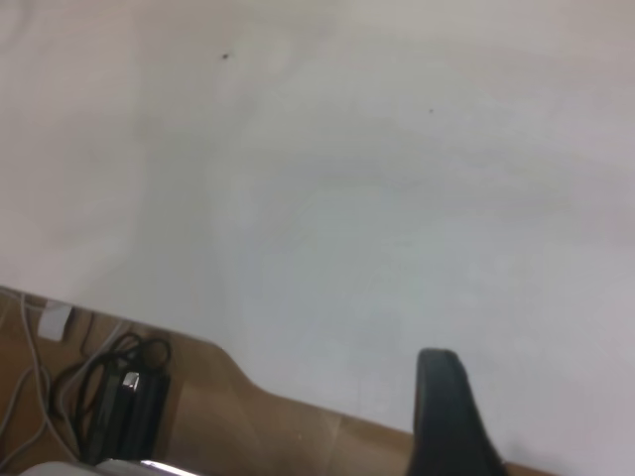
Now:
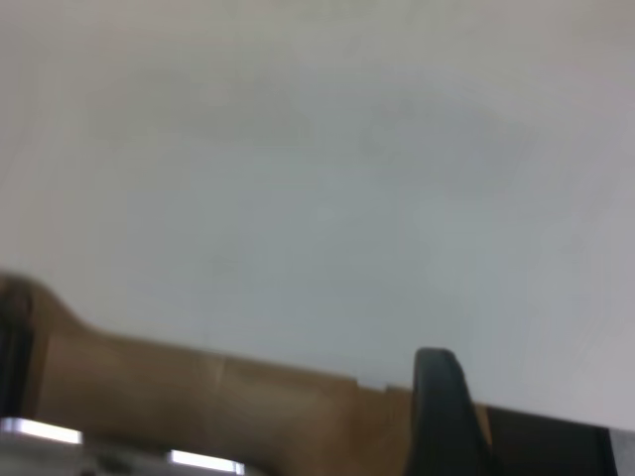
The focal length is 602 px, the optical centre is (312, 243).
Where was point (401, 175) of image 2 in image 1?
[546, 265]
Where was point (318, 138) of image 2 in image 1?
[465, 228]
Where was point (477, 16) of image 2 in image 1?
[622, 117]
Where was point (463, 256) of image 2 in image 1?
[610, 347]
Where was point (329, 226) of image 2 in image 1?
[475, 311]
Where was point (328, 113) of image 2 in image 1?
[475, 206]
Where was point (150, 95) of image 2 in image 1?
[315, 188]
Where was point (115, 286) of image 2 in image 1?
[280, 354]
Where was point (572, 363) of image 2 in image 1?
out of view
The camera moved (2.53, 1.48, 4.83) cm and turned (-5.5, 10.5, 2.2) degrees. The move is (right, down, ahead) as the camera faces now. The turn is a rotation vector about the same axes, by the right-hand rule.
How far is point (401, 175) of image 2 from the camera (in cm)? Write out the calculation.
Match in image 1: (546, 265)
Lens distortion: small
With the camera's turn undone = (546, 265) rotated by (5.5, -10.5, -2.2) degrees = (426, 201)
Shift in y = 201 − 175 = 26 px
Pixels from centre = 201 − 243 = -42 px
Depth = (focal length × move down − pixels from centre × move ahead) ÷ shift = (602 × 1.48 − (-42) × 4.83) ÷ 26 = (890.96 − (-202.86)) ÷ 26 = 1093.82 ÷ 26 = 42.1 cm
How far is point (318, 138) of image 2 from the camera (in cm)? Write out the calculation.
Match in image 1: (465, 228)
Lens distortion: small
With the camera's turn undone = (465, 228) rotated by (5.5, -10.5, -2.2) degrees = (350, 167)
Shift in x = 350 − 318 = 32 px
Pixels from centre = 350 − 312 = 38 px
Depth = (focal length × move right − pixels from centre × move ahead) ÷ shift = (602 × 2.53 − 38 × 4.83) ÷ 32 = (1523.06 − 183.54) ÷ 32 = 1339.52 ÷ 32 = 41.9 cm
